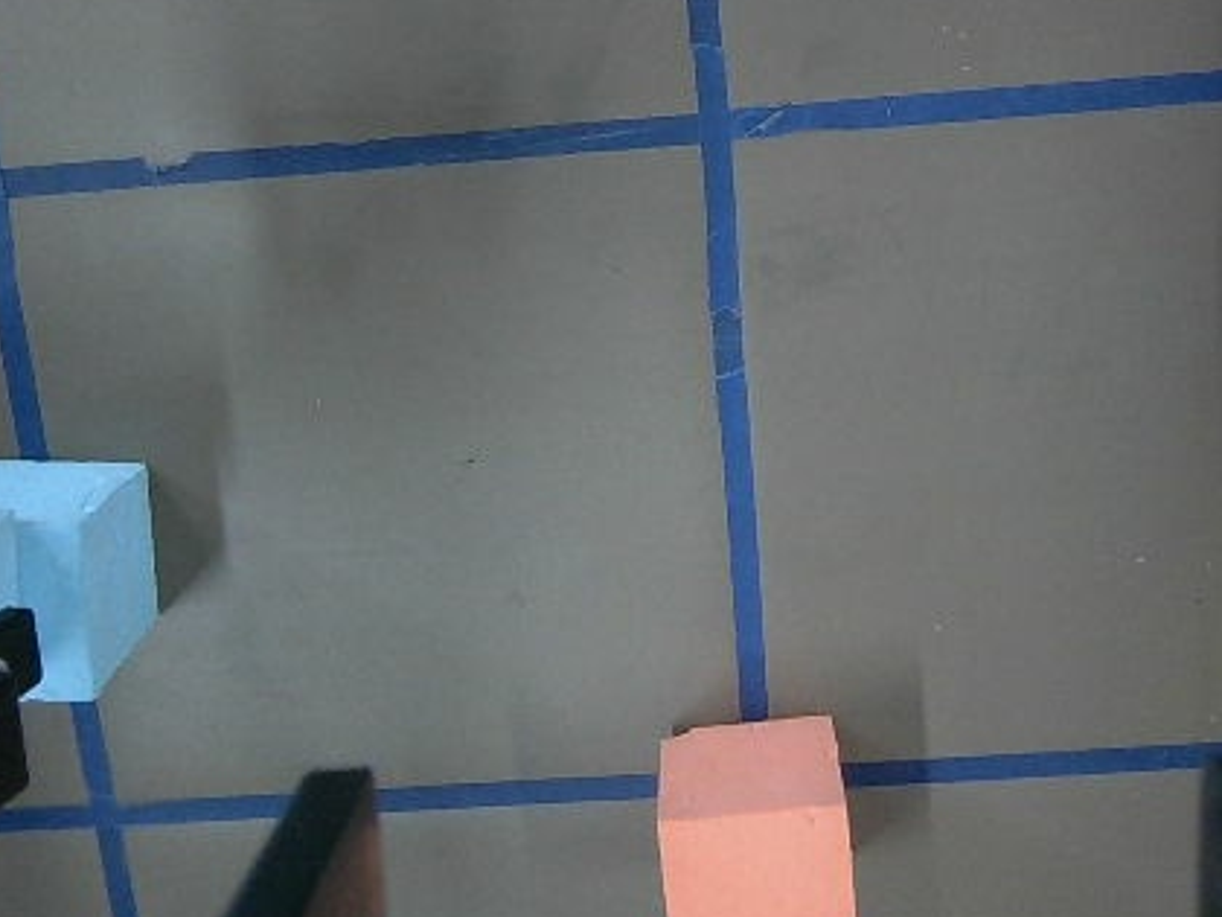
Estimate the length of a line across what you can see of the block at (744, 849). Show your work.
Actual size ≈ 6.0 cm
Endpoints: (660, 858), (849, 839)
Apparent size = √((849 − 660)² + (858 − 839)²) = 190 px
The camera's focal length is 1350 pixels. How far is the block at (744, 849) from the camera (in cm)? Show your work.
Distance = focal length × actual size / apparent size = 1350 × 6.0 / 190 = 42.6 cm
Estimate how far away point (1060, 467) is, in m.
0.462
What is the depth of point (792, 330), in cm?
45.4
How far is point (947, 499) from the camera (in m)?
0.466
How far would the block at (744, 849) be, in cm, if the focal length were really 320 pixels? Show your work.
Distance = focal length × actual size / apparent size = 320 × 6.0 / 190 = 10.1 cm
